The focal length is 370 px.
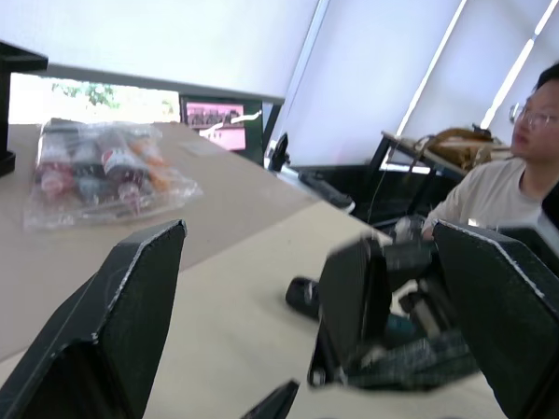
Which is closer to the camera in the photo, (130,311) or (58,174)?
(130,311)

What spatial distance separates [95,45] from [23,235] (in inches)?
22.28

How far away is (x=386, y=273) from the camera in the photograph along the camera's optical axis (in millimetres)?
126

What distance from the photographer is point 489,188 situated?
952mm

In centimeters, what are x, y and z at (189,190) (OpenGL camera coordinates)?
(-11.6, 2.4, -47.4)

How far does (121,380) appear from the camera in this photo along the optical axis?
0.064 m

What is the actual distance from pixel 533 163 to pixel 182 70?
36.48 inches

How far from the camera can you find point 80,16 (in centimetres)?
70.8

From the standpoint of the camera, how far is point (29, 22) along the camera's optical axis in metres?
0.638

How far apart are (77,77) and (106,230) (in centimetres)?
52.0

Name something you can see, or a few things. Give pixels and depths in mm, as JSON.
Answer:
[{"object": "person", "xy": [506, 188], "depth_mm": 937}]

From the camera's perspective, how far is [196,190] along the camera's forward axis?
1.586 ft

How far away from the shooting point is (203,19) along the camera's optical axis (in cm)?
94.2

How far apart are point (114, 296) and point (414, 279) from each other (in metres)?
0.111

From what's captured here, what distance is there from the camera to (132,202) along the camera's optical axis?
414mm

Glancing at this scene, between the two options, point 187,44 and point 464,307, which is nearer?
point 464,307

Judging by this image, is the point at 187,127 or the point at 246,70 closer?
the point at 187,127

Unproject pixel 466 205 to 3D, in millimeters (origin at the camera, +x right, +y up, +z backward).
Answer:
(495, 10, -963)
